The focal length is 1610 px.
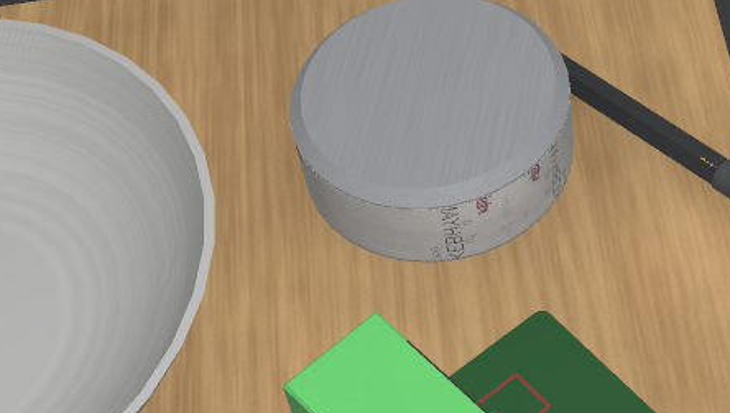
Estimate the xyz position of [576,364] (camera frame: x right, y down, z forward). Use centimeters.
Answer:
(6.0, 4.5, 45.8)

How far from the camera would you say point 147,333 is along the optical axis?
46.7 centimetres

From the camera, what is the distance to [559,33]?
536mm

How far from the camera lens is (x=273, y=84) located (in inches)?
21.28

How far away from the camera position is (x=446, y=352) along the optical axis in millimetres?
467

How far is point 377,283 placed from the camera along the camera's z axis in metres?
0.485

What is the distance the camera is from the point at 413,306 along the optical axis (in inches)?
18.84

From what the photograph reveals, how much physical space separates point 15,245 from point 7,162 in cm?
3.1

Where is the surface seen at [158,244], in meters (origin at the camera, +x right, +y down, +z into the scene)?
(-0.062, 0.011, 0.484)

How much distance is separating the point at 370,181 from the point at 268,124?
7.6cm

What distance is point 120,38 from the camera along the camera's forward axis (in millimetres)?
564

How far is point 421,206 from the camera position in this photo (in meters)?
0.461
